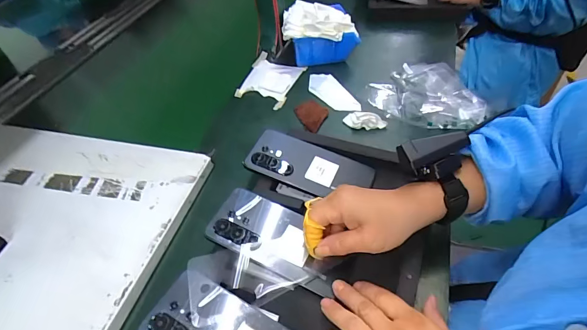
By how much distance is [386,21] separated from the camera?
31.98 inches

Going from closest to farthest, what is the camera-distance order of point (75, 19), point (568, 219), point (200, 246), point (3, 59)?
point (568, 219) → point (200, 246) → point (3, 59) → point (75, 19)

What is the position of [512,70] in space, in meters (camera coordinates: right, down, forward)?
(0.603, -0.260, 0.937)

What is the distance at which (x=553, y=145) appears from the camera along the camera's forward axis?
1.100 ft

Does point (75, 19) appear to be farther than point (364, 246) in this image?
Yes

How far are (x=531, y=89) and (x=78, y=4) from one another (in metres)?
1.60

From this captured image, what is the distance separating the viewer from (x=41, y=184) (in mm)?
522

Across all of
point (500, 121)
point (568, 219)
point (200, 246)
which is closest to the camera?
point (568, 219)

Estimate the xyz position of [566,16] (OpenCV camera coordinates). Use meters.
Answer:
(0.582, -0.317, 0.720)

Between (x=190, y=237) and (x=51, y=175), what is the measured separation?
251 mm

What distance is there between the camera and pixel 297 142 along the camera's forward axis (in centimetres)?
50.6

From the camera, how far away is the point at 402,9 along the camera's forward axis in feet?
2.66

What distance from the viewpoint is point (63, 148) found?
57.1 centimetres

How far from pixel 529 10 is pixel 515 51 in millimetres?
214

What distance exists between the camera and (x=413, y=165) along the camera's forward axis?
35.6 cm

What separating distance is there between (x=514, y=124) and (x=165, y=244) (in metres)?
0.43

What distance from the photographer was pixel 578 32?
0.88 meters

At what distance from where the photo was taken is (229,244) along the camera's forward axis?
39.9 centimetres

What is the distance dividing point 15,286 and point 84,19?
4.401 ft

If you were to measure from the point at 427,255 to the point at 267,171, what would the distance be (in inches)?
8.87

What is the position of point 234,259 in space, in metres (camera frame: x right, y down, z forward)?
(-0.065, 0.105, 0.391)

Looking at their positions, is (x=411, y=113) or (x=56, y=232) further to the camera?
(x=411, y=113)

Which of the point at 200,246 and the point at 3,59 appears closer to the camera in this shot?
the point at 200,246
